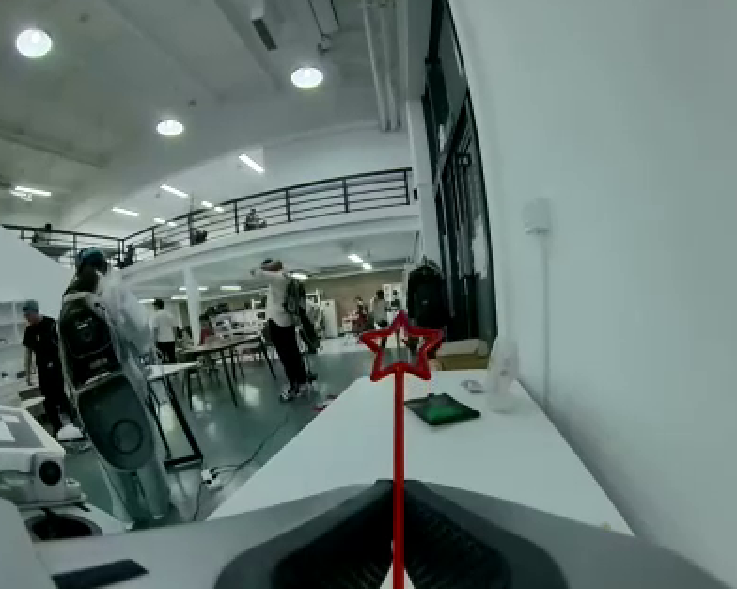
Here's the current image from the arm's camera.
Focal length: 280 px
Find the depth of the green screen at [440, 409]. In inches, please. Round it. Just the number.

26

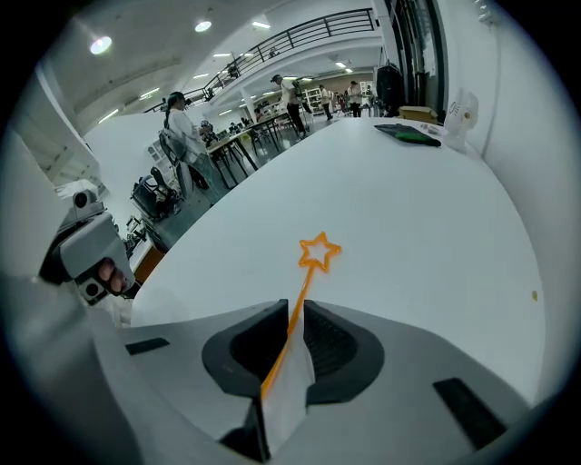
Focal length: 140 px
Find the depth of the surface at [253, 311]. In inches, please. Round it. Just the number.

5

